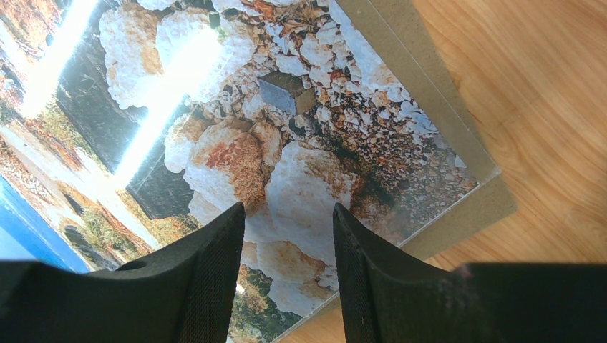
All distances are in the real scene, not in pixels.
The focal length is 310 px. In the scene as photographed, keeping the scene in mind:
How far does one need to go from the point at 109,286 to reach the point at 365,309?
5.5 cm

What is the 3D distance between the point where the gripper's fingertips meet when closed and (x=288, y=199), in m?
0.006

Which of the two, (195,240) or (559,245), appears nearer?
(195,240)

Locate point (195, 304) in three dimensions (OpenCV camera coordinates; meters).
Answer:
(-0.027, 0.035, 0.079)

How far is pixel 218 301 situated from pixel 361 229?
5.4cm

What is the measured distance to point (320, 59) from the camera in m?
0.14

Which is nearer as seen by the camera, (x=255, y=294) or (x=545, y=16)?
(x=545, y=16)

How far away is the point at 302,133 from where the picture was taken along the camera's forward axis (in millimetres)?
145

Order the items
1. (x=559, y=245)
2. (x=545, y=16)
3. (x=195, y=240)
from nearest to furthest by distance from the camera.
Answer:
(x=195, y=240), (x=545, y=16), (x=559, y=245)

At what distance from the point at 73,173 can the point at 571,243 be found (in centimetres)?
25.4

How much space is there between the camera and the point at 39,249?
0.540 feet

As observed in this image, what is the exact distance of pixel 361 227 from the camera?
111mm

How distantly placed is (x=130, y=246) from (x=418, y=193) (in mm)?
151

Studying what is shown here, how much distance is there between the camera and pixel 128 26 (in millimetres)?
138

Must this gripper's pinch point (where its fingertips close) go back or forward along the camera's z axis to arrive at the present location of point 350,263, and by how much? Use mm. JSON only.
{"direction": "back", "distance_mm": 53}

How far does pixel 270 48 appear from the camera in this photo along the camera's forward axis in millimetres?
137

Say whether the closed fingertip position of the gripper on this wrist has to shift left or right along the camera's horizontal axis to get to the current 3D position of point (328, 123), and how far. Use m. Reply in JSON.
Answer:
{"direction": "right", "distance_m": 0.019}

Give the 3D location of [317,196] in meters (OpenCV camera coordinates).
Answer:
(0.008, 0.013, 0.152)

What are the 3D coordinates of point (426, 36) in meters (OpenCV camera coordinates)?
(0.055, -0.058, 0.134)

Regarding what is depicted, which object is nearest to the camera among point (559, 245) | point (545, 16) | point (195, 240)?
point (195, 240)

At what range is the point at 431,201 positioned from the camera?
0.15 metres

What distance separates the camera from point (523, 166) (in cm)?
14.5

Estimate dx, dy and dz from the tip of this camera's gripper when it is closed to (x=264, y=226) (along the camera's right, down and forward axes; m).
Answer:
(-0.013, 0.010, 0.007)

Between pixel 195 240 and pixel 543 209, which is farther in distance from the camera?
pixel 543 209

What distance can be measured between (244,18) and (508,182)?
146mm

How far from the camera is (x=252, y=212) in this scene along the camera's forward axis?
0.15 m

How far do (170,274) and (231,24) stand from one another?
0.11 m
